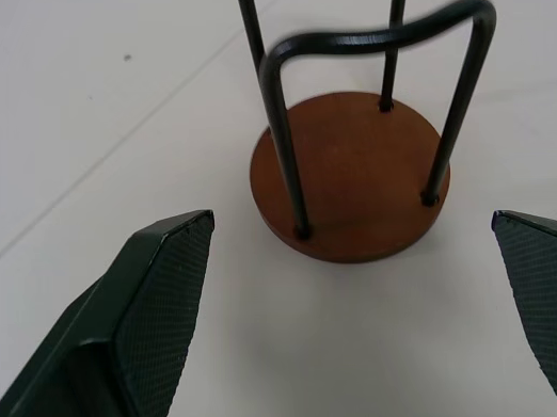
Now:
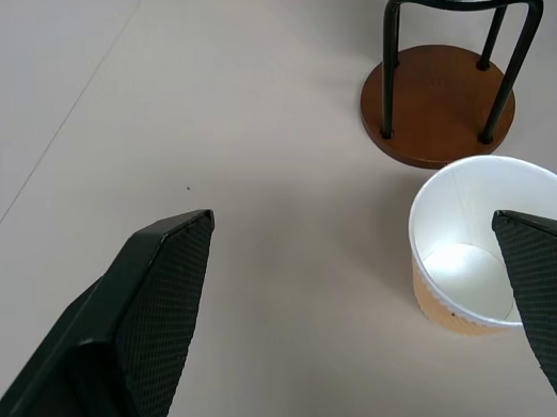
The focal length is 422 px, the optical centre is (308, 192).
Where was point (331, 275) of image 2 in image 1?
hidden
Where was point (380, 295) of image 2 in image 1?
out of view
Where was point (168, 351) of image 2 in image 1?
on the gripper
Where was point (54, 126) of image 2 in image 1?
[213, 48]
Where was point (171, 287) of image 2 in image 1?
on the gripper
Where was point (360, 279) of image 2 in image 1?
out of view
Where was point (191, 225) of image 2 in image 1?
on the gripper
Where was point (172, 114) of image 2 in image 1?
[352, 70]
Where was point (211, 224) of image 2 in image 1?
on the gripper
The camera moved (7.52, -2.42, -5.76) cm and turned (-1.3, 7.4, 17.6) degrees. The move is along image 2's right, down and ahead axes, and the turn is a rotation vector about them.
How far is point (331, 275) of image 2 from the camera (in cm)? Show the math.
Same point in image 1: hidden, so can't triangulate
Depth ≈ 25.3 cm
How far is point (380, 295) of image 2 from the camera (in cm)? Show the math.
Same point in image 1: out of view, so can't triangulate
Depth ≈ 24.4 cm
